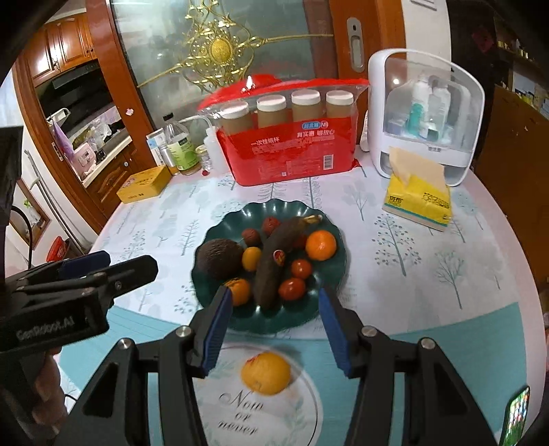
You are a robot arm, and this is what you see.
Always grabbing the leftmost remaining item in view, which of the avocado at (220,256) or the orange at (321,246) gets picked second?
A: the orange
B: the avocado
Answer: A
To start with the leftmost of the two items in the image, which should the arm pick up, the avocado or the orange at (321,246)?
A: the avocado
B: the orange
Answer: A
